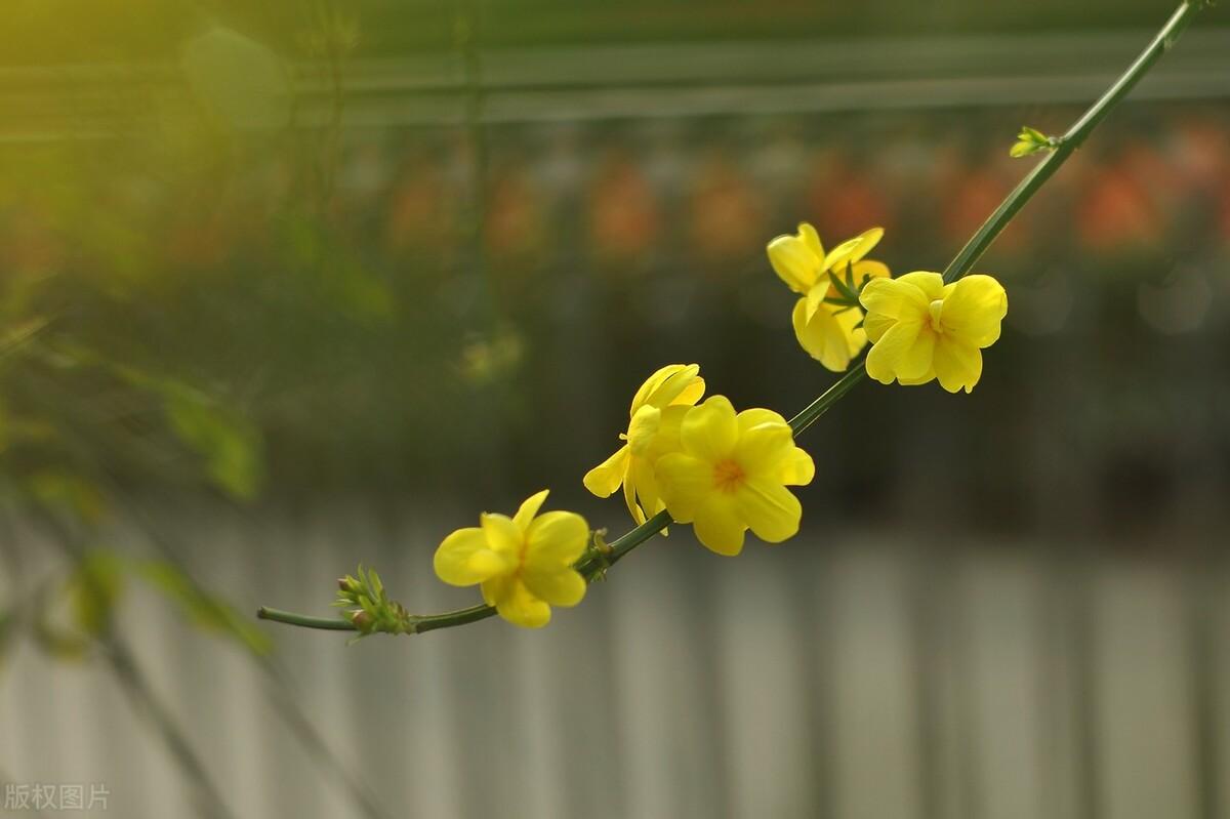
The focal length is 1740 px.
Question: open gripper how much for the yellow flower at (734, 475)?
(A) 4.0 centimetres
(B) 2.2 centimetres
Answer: A

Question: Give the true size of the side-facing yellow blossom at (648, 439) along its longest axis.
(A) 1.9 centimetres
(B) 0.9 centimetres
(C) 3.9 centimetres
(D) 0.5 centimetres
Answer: C

